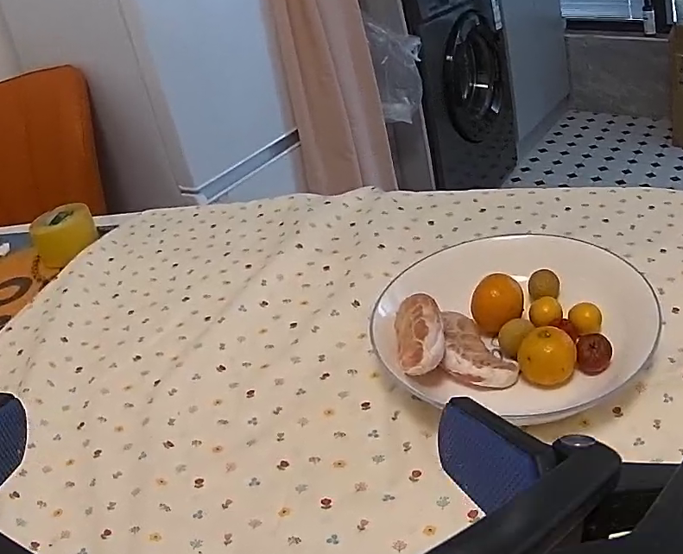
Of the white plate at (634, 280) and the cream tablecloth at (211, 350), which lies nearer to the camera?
white plate
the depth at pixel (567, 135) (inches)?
100.9
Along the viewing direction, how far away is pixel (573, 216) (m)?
0.602
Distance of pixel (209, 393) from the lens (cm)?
47.4
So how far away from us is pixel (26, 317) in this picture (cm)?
60.4
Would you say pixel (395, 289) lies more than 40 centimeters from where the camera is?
yes
